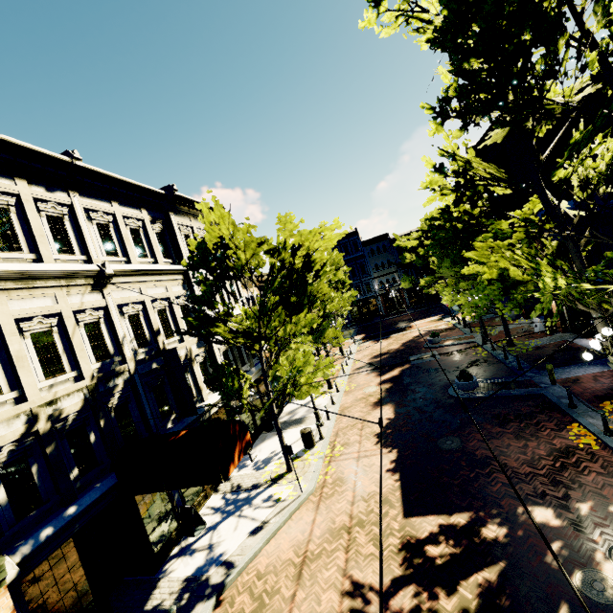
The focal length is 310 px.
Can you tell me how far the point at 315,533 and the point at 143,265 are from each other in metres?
12.0

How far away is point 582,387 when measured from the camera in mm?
13039

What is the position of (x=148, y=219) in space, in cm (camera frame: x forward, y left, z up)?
(1445, 743, 409)

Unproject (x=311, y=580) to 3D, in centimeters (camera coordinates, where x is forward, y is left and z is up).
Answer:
(827, -14, -741)

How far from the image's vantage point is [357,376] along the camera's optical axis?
2362 centimetres

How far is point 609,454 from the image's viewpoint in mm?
9367

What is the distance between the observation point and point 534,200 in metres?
12.8

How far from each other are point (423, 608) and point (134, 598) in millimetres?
8496

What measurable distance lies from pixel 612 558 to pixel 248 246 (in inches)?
499

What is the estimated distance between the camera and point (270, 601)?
8.05 metres

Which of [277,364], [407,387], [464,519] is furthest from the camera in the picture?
[407,387]

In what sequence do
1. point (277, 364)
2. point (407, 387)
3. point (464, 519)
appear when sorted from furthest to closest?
point (407, 387)
point (277, 364)
point (464, 519)

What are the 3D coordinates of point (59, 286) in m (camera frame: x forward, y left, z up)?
(9.62, 7.74, 0.62)

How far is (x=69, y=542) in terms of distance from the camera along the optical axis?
8.06m

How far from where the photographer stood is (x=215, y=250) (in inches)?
441

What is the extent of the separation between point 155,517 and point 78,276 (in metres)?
8.64

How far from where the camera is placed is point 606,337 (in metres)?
9.09

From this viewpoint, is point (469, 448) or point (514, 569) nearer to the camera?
point (514, 569)

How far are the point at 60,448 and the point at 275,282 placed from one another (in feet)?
26.3

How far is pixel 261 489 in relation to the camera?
12.8 m

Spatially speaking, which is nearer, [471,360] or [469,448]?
[469,448]

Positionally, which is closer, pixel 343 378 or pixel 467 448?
pixel 467 448

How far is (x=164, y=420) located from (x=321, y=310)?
36.4ft
